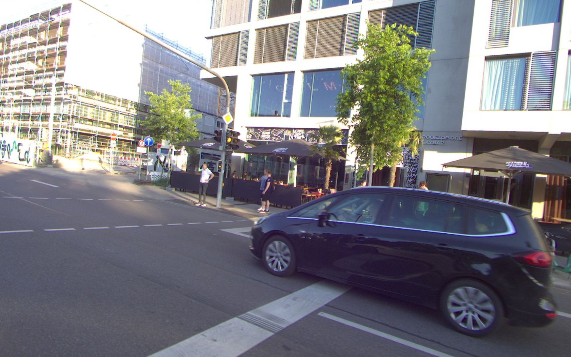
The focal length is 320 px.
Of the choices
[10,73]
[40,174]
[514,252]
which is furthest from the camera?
[10,73]

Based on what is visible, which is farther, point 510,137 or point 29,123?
point 29,123

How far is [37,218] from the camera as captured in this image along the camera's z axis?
24.8ft

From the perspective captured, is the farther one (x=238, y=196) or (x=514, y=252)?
(x=238, y=196)

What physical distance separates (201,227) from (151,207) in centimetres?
405

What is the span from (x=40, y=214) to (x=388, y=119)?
9.57m

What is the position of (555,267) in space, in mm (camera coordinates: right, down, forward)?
(2884, 908, 3368)

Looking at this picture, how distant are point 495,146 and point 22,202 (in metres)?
19.4

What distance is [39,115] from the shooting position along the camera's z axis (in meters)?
46.7

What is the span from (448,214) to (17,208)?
32.9 ft

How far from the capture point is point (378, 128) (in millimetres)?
9590

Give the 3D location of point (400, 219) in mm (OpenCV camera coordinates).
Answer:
(1690, 572, 4679)

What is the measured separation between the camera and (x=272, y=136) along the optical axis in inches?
891

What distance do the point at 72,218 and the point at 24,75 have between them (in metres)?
57.7

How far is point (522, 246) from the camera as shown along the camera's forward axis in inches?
142

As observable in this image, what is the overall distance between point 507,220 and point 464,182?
14.1 meters

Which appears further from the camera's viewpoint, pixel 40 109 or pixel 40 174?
pixel 40 109

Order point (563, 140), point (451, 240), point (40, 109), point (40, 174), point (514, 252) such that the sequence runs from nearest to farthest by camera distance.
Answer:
point (514, 252), point (451, 240), point (563, 140), point (40, 174), point (40, 109)

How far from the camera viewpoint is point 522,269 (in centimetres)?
354

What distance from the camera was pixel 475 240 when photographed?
383 centimetres

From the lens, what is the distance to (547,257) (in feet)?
11.4

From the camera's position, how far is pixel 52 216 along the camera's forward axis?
797 cm

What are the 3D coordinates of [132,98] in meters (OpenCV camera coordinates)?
(-23.97, -12.07, 51.25)
